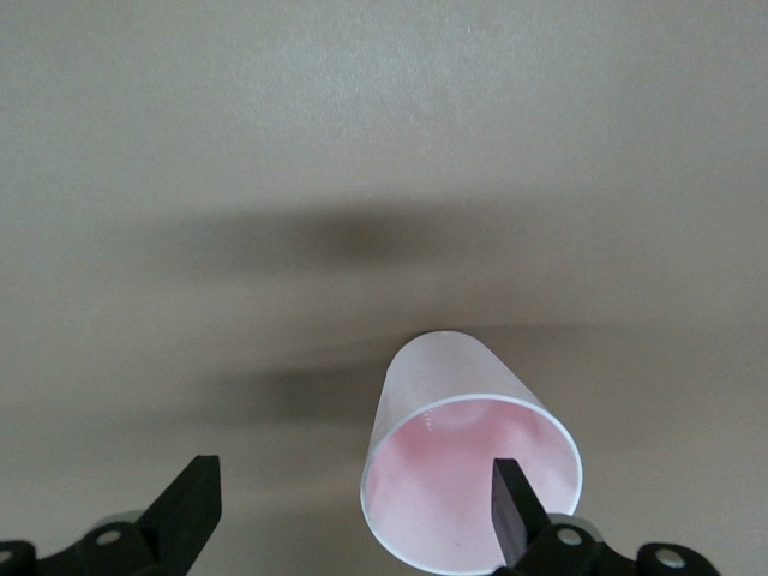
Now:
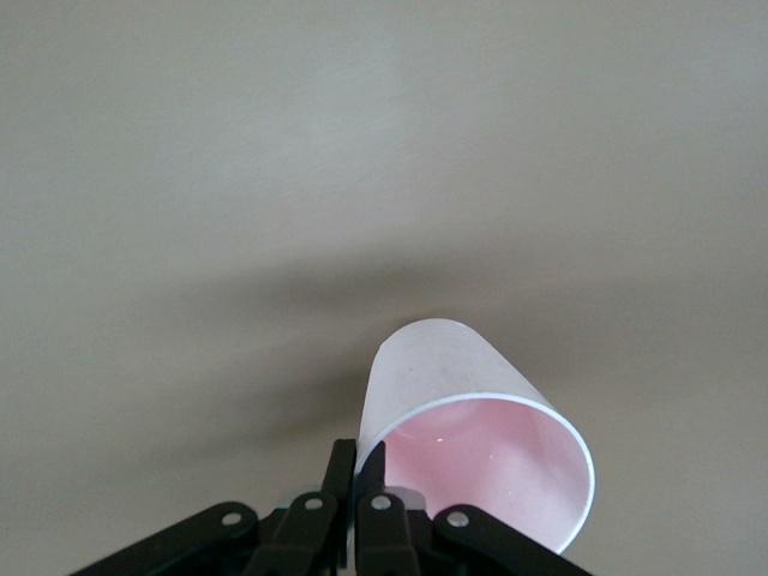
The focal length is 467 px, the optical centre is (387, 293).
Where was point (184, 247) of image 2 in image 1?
[327, 159]
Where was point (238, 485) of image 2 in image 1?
[346, 444]
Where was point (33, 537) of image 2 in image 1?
[115, 472]
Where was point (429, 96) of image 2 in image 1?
out of view
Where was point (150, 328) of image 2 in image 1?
[273, 254]
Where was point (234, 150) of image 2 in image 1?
[408, 41]
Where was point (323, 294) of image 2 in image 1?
[483, 236]
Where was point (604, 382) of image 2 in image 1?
out of view
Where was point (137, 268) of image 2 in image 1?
[267, 178]
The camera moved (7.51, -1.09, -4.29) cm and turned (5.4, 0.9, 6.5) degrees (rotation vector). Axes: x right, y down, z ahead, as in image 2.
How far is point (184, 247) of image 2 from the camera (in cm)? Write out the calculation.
Same point in image 1: (327, 159)
Lens distortion: small
Corrected for the turn = (327, 159) rotated by (-5.4, -0.9, -6.5) degrees = (309, 213)
Disparity in x = 309 − 184 = 125 px
Pixels from centre = 309 − 387 = -78 px
Depth = (focal length × move right − pixels from centre × move ahead) / disparity = (467 × 7.51 − (-78) × (-4.29)) / 125 = (3507.17 − 334.62) / 125 = 3172.55 / 125 = 25.4 cm
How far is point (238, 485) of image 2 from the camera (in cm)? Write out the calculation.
Same point in image 1: (346, 444)
Lens distortion: small
Corrected for the turn = (346, 444) rotated by (-5.4, -0.9, -6.5) degrees = (358, 499)
Disparity in x = 358 − 238 = 120 px
Pixels from centre = 358 − 387 = -29 px
Depth = (focal length × move right − pixels from centre × move ahead) / disparity = (467 × 7.51 − (-29) × (-4.29)) / 120 = (3507.17 − 124.41) / 120 = 3382.76 / 120 = 28.2 cm
